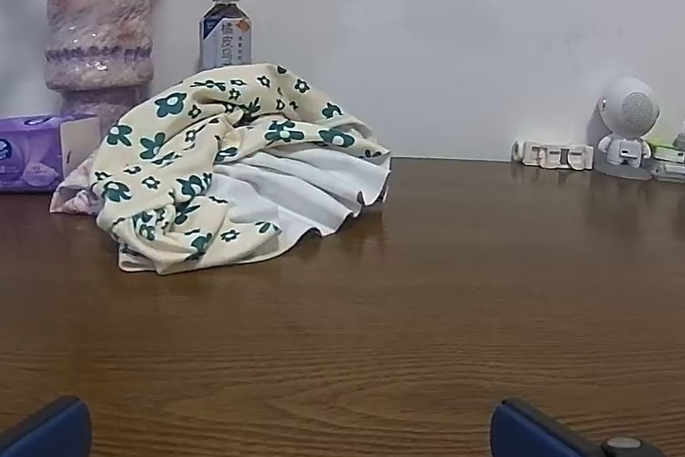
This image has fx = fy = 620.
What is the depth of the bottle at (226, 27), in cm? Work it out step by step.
Physical span ≈ 5.9 cm
Edge pixels: (200, 27), (251, 27)
Apparent span = 251 − 200 = 51 px
Distance from the camera = focal length × physical span ÷ apparent span = 620 × 5.9 ÷ 51 = 71.7 cm
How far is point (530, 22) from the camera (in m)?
0.737
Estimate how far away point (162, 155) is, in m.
0.500
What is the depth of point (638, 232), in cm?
48.6
